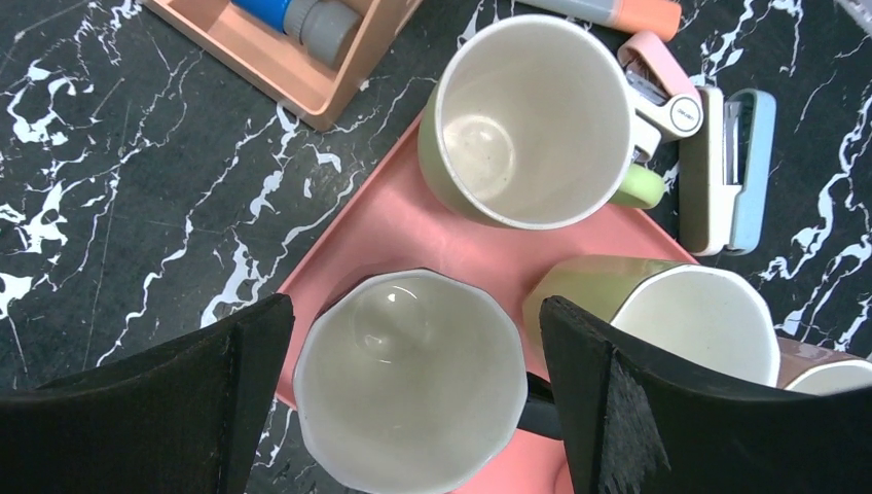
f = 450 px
To avoid the pink tray seen at (395,232), the gripper should sidestep right.
Toward the pink tray seen at (395,232), the white cup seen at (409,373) must move in the image in this vertical direction: up.
